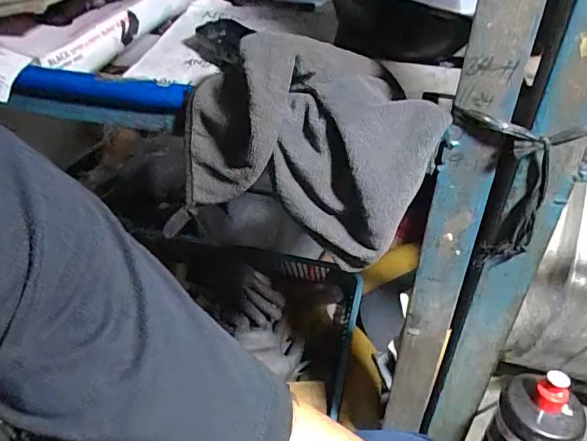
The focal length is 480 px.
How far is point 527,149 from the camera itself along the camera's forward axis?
36.8cm

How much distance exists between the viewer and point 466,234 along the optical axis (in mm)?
439

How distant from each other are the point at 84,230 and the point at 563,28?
32.7 cm

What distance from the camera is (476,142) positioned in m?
0.386

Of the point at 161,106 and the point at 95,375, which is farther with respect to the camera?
the point at 161,106

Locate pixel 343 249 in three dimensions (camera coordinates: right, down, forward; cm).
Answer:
(4.5, 2.6, 43.4)

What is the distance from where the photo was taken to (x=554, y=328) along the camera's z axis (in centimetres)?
67.5

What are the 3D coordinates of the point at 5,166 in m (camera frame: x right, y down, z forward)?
(-0.123, -0.023, 0.206)

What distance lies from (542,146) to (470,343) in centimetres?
23.4

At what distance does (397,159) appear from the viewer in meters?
0.374

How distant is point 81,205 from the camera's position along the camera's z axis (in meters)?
0.231

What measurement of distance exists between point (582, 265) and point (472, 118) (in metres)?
0.405

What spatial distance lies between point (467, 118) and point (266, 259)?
571 mm

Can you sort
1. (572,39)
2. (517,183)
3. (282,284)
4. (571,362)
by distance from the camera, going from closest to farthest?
(572,39)
(517,183)
(571,362)
(282,284)

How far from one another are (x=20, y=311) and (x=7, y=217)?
0.127ft

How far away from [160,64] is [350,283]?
48.3 centimetres

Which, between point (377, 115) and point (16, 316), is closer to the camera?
point (16, 316)

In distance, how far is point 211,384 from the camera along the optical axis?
243 millimetres

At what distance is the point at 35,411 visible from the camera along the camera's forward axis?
22.4cm

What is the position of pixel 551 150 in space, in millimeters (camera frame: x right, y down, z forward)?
(196, -53, 367)

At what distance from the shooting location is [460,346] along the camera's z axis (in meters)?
0.516

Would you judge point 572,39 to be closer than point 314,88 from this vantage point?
Yes

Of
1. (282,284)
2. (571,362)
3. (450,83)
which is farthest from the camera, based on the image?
(282,284)
